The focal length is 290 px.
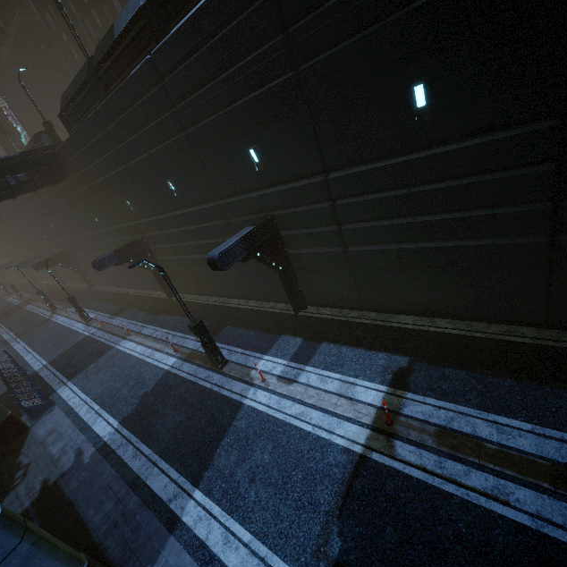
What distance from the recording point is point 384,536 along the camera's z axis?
234 inches

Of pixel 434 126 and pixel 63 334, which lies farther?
pixel 63 334

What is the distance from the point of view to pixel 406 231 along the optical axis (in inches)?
369

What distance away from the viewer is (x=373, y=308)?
12.4 meters

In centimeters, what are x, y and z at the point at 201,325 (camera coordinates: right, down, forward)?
(-331, 172, 1157)

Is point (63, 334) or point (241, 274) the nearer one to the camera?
point (241, 274)

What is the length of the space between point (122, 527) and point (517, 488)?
9914mm

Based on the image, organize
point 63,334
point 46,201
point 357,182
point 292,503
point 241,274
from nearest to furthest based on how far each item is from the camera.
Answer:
point 292,503
point 357,182
point 241,274
point 63,334
point 46,201

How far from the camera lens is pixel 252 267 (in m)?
15.4

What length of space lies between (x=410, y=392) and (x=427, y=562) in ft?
12.7

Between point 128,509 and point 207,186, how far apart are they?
12551 millimetres

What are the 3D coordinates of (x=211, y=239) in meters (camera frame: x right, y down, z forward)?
(-4.03, -2.47, 16.01)

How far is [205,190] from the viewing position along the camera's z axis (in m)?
14.0

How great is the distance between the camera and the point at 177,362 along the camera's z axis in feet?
46.2

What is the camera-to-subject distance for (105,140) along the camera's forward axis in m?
16.0

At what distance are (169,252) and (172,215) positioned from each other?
3504 millimetres

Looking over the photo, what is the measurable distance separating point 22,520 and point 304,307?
36.2 ft

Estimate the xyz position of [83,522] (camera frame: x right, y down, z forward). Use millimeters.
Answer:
(-5972, 7145, 8540)

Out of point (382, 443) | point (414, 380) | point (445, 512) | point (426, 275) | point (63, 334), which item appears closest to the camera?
point (445, 512)

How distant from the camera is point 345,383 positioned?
31.4 feet

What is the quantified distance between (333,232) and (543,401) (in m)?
7.74

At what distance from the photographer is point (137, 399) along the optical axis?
12.7 m

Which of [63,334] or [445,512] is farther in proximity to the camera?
[63,334]
